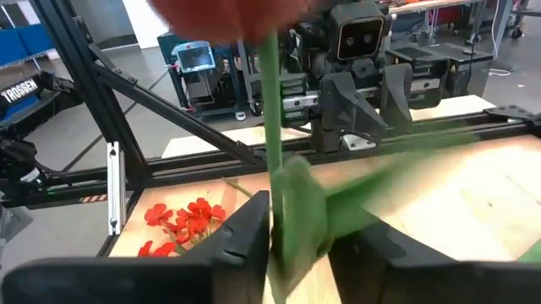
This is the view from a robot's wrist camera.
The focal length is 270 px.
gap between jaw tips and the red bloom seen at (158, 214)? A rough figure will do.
~32 cm.
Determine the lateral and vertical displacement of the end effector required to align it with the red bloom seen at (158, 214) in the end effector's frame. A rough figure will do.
Left by 17 cm; down by 15 cm.
